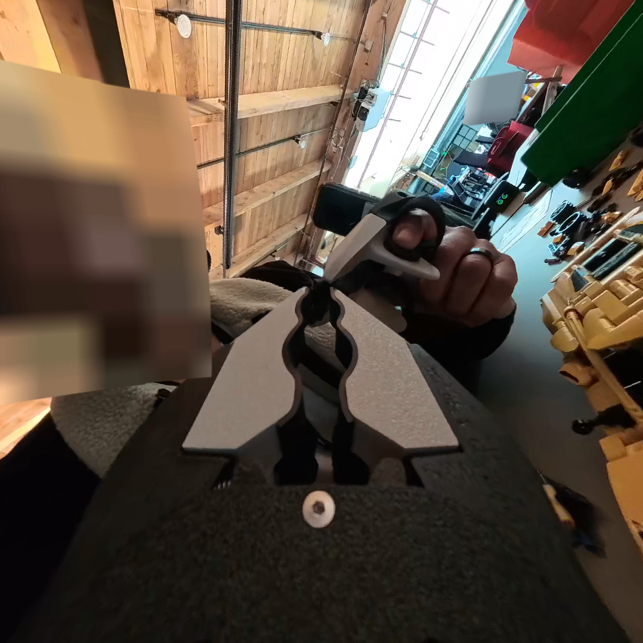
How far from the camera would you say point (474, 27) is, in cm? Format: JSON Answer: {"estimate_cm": 434.0}
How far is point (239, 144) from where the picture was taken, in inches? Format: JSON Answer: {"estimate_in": 139.0}
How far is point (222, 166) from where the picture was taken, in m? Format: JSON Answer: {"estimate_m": 3.498}
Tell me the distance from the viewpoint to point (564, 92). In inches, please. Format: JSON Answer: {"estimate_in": 20.6}
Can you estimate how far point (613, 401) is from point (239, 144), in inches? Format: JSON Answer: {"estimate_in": 169.0}
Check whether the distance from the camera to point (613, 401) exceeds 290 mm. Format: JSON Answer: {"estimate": false}
